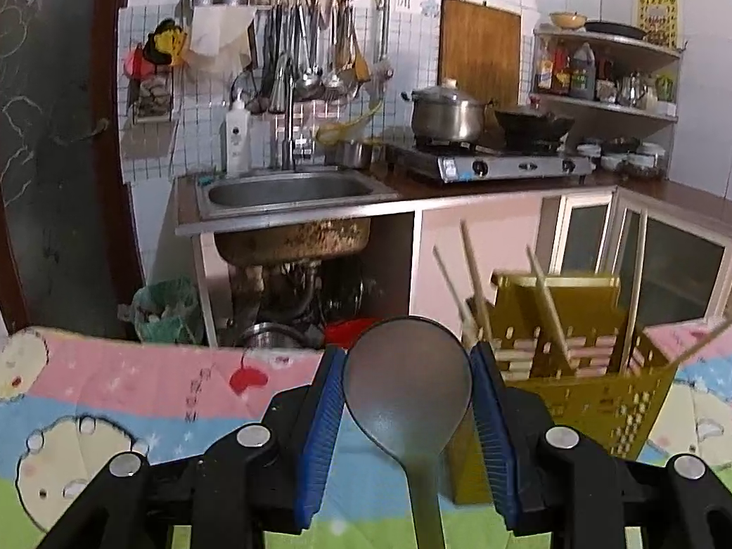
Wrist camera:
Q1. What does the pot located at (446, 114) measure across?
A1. ~24.7 cm

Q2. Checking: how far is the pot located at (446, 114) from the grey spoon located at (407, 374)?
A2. ~131.2 cm

